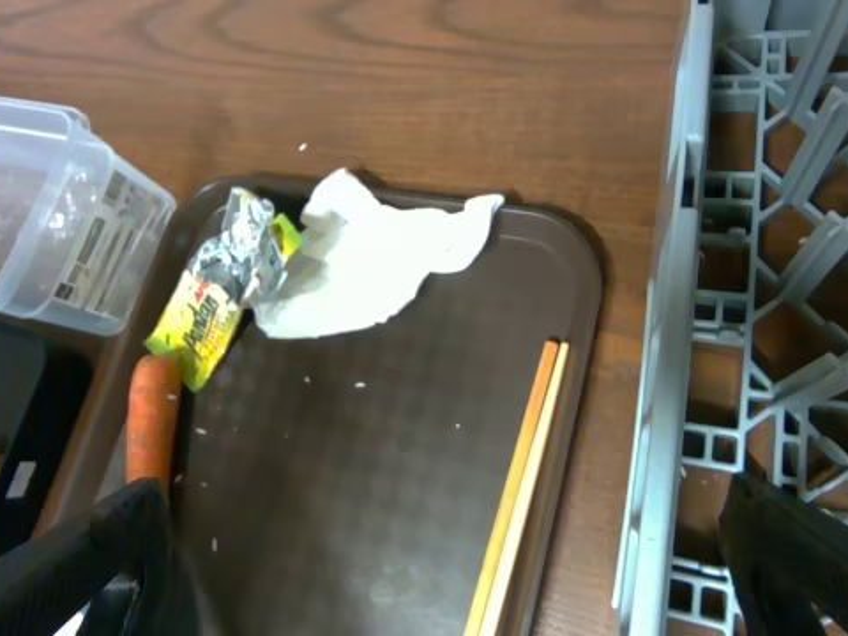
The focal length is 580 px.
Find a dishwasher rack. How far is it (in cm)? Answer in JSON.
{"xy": [832, 46], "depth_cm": 25.9}
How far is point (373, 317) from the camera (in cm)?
34.0
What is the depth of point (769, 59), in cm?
30.9
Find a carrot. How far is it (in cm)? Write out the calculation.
Position in the image: (158, 380)
Endpoints: (128, 418), (175, 423)
Apparent size = √((175 − 128)² + (423 − 418)²) = 47 px
Real size ≈ 2.7 cm
Depth = focal length × real size ÷ apparent size = 580 × 2.7 ÷ 47 = 33.3 cm
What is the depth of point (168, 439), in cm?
35.1
